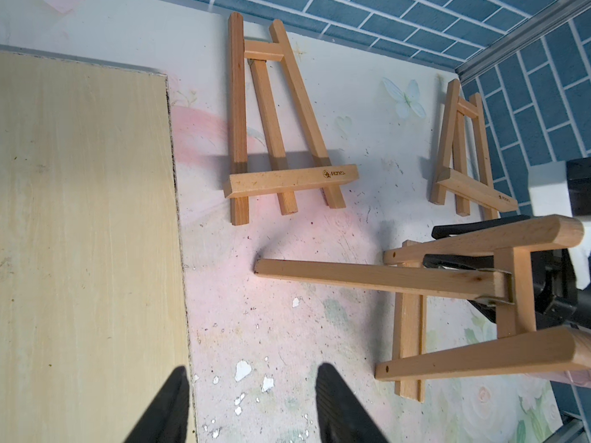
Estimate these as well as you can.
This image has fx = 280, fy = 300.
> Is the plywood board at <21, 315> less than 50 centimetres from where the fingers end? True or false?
true
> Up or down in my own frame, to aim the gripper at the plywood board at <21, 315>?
down
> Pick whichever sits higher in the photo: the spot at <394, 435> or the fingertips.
the fingertips
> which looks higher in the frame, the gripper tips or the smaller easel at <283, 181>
the smaller easel at <283, 181>
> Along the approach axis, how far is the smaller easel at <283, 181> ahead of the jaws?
26.2 centimetres
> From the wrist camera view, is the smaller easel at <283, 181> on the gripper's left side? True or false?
false
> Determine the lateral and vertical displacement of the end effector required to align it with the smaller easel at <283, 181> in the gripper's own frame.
right: 3.7 centimetres; down: 4.3 centimetres
